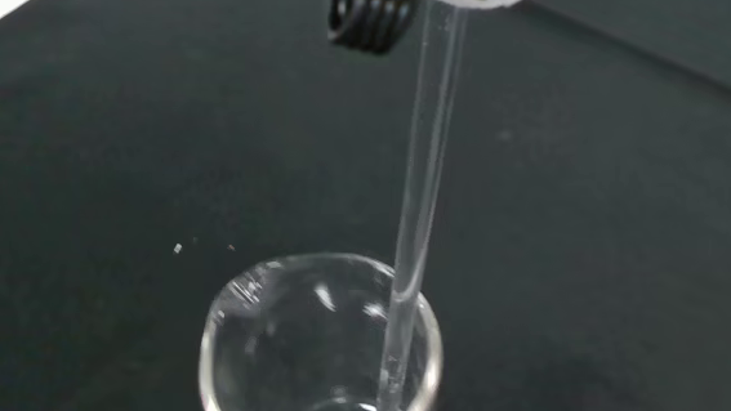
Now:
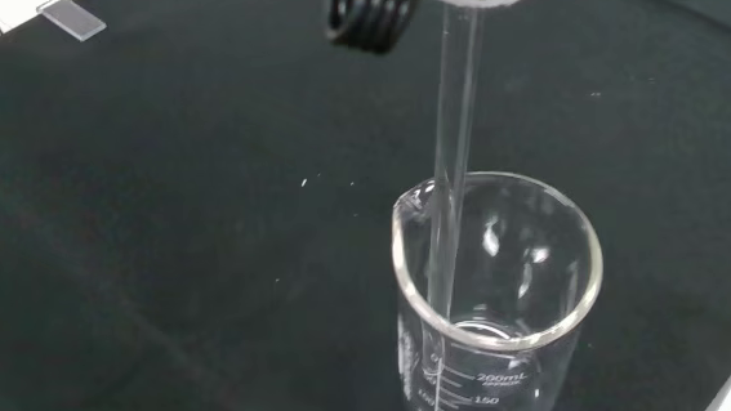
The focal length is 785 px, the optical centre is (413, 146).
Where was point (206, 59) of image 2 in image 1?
[89, 112]
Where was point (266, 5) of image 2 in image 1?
[158, 49]
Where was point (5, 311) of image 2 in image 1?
out of view
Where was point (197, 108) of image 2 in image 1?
[73, 167]
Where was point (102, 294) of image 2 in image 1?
out of view
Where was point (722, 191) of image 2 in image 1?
[630, 239]
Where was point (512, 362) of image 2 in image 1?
out of view
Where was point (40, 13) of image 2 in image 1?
out of view
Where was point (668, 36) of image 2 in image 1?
[583, 68]
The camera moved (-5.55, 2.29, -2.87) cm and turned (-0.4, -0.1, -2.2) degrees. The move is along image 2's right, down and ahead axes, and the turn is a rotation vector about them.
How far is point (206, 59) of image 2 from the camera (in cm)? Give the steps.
Match in image 1: (89, 112)
Lens distortion: small
With the camera's turn undone = (89, 112) rotated by (0.4, 0.1, 2.2) degrees = (92, 94)
Disparity in x = 92 - 206 = -114 px
Pixels from centre = 92 - 413 = -321 px
Depth = (focal length * move right - pixels from centre * move ahead) / disparity = (785 * (-5.55) - (-321) * (-2.87)) / (-114) = (-4356.75 - 921.27) / (-114) = -5278.02 / (-114) = 46.3 cm
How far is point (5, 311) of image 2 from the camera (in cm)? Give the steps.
Match in image 1: out of view, so can't triangulate
Depth ~ 35.7 cm
